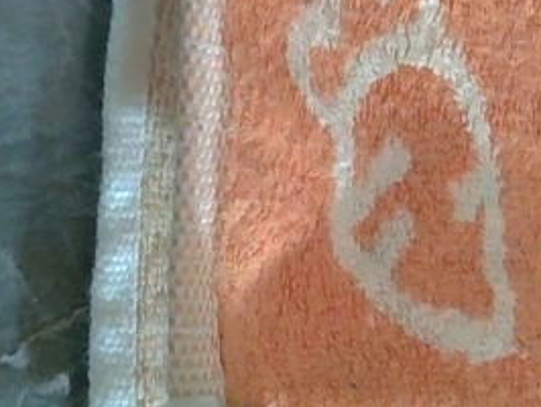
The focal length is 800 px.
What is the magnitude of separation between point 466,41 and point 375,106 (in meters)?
0.018

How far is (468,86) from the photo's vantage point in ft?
0.406

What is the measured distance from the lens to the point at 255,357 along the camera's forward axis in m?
0.112

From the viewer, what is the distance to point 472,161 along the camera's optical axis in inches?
4.97

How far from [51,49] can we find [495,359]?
8.4 centimetres

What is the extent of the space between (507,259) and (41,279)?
0.240ft

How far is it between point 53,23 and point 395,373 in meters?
0.071

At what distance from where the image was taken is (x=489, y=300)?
13.1 cm

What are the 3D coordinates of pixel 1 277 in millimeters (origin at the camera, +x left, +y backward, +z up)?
(36, -105, -10)

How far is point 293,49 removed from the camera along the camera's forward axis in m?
0.110

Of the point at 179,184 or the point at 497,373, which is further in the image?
the point at 497,373

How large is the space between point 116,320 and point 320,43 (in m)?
0.047

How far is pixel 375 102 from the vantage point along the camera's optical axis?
0.384 feet

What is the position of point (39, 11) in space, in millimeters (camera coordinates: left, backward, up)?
(29, -99, 25)

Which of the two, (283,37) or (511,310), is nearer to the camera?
(283,37)

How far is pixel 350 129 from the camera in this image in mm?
116

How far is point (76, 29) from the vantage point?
0.335 feet

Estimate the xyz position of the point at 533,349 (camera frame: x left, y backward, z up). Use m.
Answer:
(-0.043, -0.136, -0.024)

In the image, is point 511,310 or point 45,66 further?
point 511,310

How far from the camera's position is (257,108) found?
0.109 m

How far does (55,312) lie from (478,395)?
0.068 metres
